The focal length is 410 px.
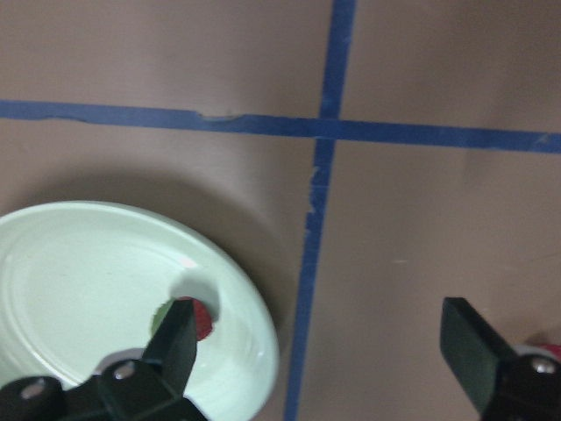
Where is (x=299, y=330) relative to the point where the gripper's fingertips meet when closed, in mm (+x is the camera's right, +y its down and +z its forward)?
(-4, 37, 98)

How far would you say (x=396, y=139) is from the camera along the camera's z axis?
19.5 cm

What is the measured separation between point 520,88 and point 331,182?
94 mm

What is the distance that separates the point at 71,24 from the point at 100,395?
0.537 ft

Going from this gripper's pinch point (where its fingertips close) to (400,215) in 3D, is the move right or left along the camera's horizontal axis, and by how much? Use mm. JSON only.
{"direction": "right", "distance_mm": 47}

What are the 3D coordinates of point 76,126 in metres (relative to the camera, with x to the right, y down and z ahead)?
(-0.106, -0.042, 0.206)

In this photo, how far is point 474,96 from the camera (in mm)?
182

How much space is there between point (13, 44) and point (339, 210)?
175mm

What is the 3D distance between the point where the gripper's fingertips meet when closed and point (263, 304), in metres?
0.07

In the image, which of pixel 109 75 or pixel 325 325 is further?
pixel 325 325

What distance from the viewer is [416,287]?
0.770 ft

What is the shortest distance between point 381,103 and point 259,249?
102 millimetres

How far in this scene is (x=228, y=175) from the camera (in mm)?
211

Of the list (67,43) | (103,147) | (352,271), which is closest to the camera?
(67,43)

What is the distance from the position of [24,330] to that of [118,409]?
0.747 feet

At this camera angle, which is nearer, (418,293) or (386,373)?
(418,293)

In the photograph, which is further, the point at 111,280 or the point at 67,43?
the point at 111,280

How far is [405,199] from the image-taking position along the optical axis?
20.9cm

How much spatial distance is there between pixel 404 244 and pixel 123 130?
15.8cm

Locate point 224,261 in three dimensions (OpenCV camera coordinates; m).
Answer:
(-0.032, 0.027, 0.211)

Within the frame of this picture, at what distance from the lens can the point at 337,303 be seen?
245 mm

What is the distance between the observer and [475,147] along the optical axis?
193mm

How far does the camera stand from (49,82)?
197mm

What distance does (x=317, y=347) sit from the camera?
26.4 centimetres

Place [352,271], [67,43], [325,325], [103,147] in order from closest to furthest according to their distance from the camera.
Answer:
[67,43] < [103,147] < [352,271] < [325,325]

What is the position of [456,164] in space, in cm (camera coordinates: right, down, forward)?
(8.2, -2.2, 19.8)

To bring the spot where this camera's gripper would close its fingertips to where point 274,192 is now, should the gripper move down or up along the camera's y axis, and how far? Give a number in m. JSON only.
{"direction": "up", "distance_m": 0.047}
